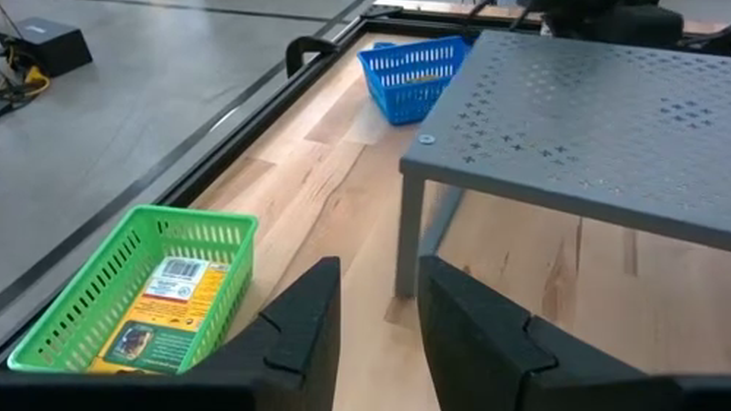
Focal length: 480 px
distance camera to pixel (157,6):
357.0 centimetres
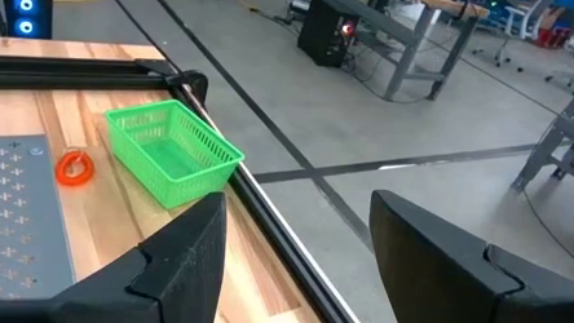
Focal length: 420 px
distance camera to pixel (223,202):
9.9 centimetres
